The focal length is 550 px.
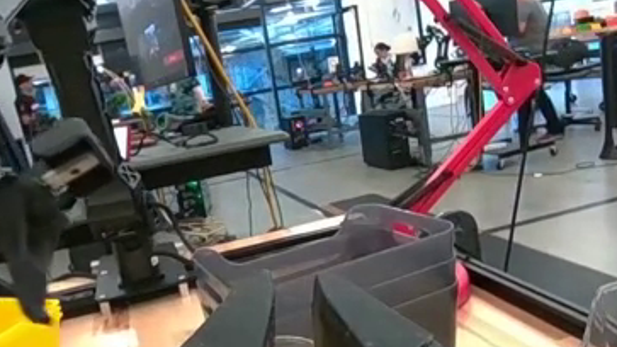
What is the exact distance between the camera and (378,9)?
5.258 meters

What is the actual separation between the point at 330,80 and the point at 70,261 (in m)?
4.439

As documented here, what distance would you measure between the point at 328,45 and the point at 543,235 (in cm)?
300.9

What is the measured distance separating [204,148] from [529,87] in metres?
0.748

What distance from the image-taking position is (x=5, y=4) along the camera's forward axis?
0.460 m

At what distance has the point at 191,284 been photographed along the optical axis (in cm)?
75.7

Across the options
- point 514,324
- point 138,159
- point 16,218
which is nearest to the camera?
point 16,218

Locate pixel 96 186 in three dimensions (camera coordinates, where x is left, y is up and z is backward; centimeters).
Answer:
(14.2, -0.8, -35.3)

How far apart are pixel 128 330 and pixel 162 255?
164mm

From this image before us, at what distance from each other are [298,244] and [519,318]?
36.6cm

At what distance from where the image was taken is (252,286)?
0.313 feet

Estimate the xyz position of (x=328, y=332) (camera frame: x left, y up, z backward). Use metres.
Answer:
(-0.003, -0.027, -0.094)

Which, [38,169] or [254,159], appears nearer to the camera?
[38,169]

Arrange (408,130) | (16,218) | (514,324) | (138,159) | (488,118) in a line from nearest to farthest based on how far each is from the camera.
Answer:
(16,218) → (514,324) → (488,118) → (138,159) → (408,130)

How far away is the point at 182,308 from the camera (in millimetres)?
693

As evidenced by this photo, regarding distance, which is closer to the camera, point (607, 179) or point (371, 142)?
point (607, 179)

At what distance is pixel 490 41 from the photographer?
26.63 inches

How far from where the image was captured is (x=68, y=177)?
33.3 cm

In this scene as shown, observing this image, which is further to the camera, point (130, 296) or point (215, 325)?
point (130, 296)

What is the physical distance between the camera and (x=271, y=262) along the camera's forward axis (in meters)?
0.533

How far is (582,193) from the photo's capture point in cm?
345.8

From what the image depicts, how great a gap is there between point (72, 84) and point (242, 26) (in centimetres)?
466.2

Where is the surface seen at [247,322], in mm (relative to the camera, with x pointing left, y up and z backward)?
(9, -22, -79)
